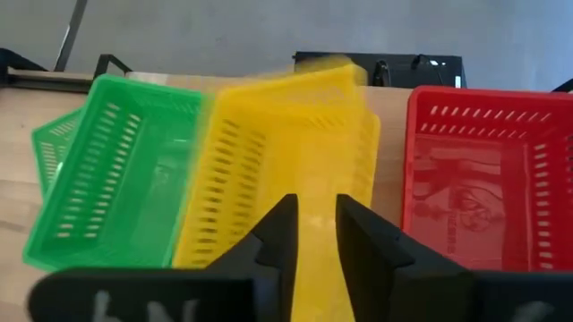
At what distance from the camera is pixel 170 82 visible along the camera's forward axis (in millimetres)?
300

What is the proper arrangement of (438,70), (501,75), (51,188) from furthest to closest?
1. (501,75)
2. (438,70)
3. (51,188)

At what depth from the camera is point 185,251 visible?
0.612ft

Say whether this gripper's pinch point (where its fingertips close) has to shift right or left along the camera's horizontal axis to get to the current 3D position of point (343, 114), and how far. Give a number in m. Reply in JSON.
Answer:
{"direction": "right", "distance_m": 0.030}

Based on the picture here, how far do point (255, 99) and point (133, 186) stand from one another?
0.493 feet

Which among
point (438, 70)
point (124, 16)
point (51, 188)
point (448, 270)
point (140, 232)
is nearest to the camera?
point (448, 270)

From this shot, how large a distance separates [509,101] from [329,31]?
4.261 ft

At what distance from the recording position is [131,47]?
1501 millimetres

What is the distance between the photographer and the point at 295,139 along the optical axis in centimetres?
23.1

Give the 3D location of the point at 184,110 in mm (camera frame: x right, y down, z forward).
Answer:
(-88, -43, 249)

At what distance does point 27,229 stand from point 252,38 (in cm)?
120.8

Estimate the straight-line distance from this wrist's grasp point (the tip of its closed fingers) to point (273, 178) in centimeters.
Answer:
12.1

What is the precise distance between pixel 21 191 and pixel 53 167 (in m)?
0.12

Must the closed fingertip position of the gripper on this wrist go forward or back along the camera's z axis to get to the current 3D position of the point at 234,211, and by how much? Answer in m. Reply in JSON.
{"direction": "forward", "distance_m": 0.106}

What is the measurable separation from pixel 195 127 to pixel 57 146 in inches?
12.87

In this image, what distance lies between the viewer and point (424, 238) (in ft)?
0.75

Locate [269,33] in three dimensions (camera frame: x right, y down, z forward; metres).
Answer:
(-0.082, -0.617, 1.401)

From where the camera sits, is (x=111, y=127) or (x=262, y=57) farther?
(x=262, y=57)

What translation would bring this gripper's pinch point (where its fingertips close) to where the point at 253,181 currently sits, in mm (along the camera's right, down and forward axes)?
(-36, -2, 118)

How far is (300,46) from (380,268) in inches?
55.38

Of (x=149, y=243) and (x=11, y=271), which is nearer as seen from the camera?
(x=149, y=243)

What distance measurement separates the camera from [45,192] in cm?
40.1

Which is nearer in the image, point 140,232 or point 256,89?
point 256,89

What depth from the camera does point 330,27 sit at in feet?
4.47

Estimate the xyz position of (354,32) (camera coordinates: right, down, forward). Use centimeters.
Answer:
(32.2, -59.3, 133.4)

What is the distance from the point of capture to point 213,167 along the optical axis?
20.2 centimetres

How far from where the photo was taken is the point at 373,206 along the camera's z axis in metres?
0.24
